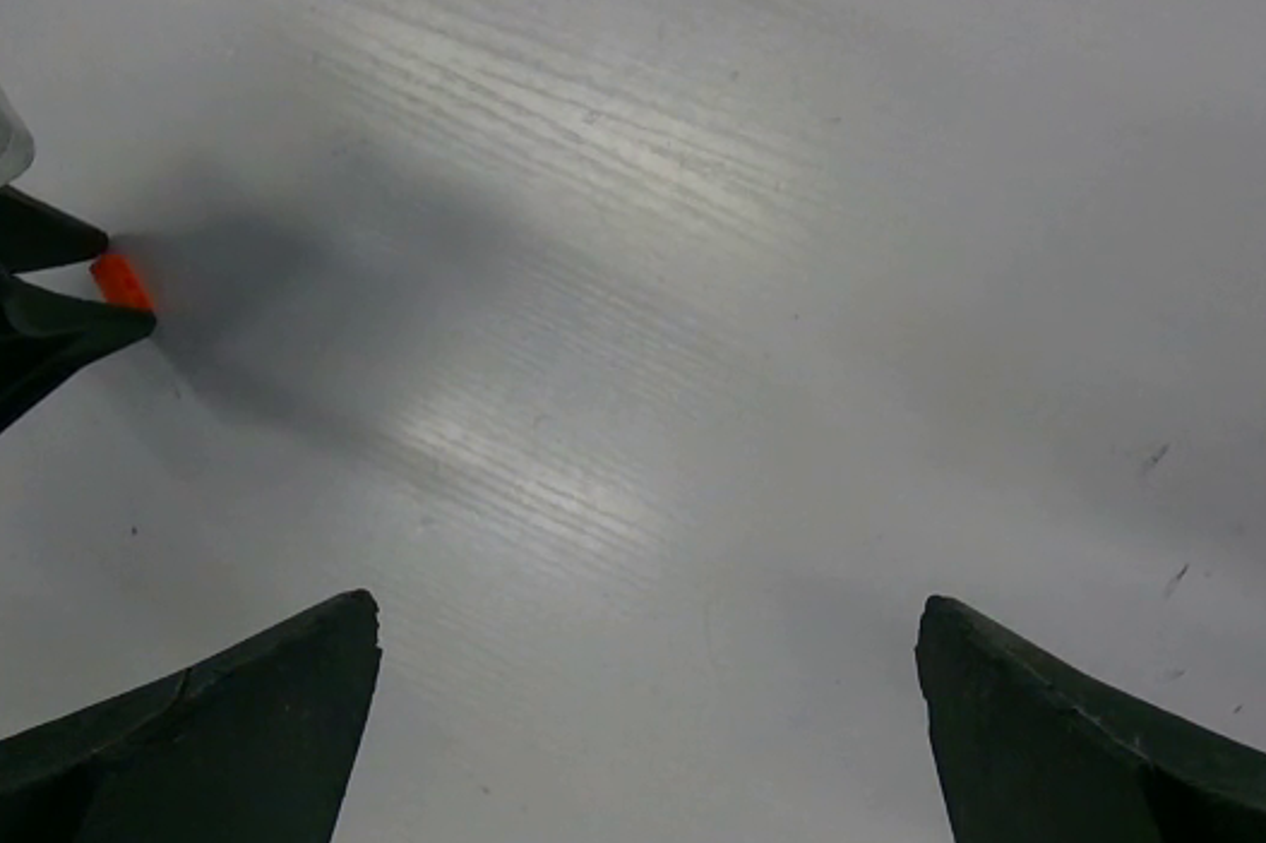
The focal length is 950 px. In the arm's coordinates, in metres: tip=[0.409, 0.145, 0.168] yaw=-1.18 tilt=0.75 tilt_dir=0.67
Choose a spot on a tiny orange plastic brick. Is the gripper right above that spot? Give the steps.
Tiny orange plastic brick: pixel (116, 277)
Spot straight below the gripper: (788, 481)
Offset right in the image ≈ -0.242 m
Offset up in the image ≈ 0.066 m
Image right, in the arm's axes = (cos(yaw), sin(yaw)) = (cos(-1.18), sin(-1.18)) = (0.381, -0.925)
Image up, in the arm's axes = (-sin(yaw), cos(yaw)) = (0.925, 0.381)
Move = offset right × image right + offset up × image up = -0.242 × (0.381, -0.925) + 0.066 × (0.925, 0.381) = (-0.031, 0.249) m
Goal = tip + move = (0.409, 0.145) + (-0.031, 0.249) = (0.378, 0.394) m
Distance to move = √((-0.031)² + 0.249²) = 0.251 m
Lined up (within 0.02 m)? 0.251 ≥ 0.02, so no
